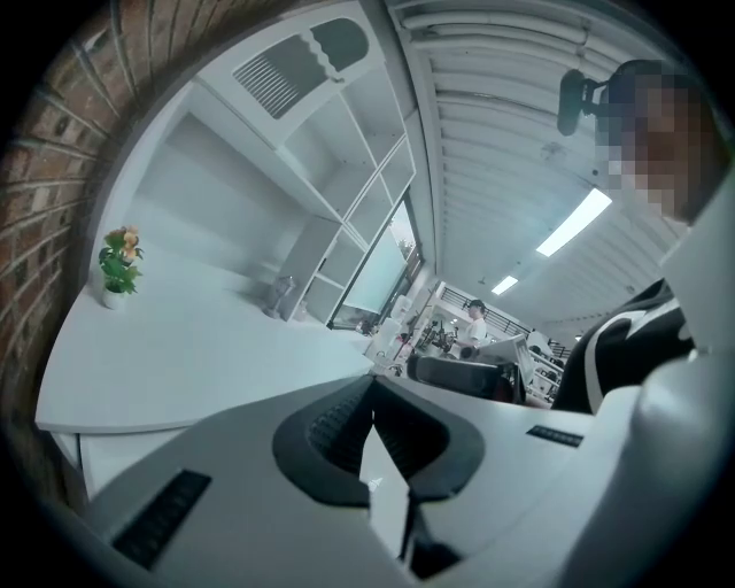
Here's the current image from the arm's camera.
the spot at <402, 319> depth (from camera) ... 116.4 in
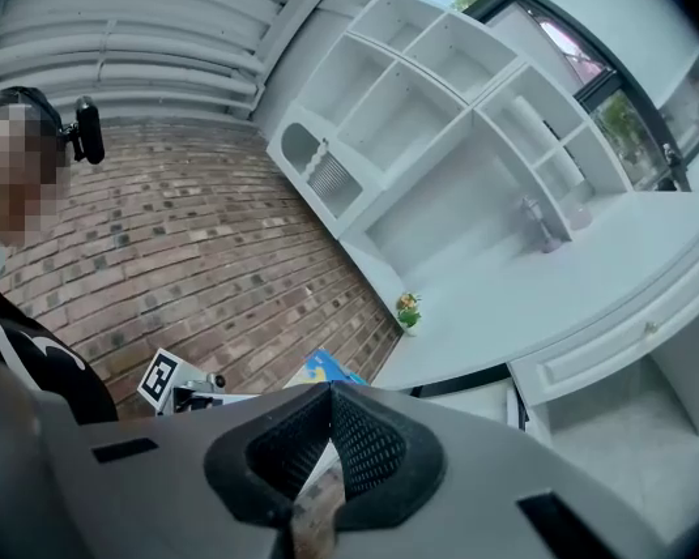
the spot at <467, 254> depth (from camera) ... 35.2 in
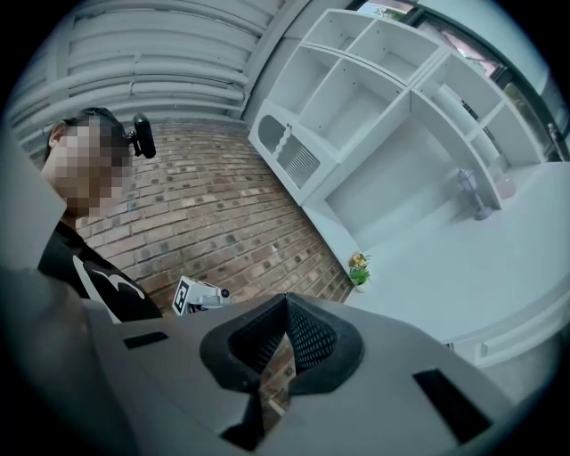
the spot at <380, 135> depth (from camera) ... 18.2 in
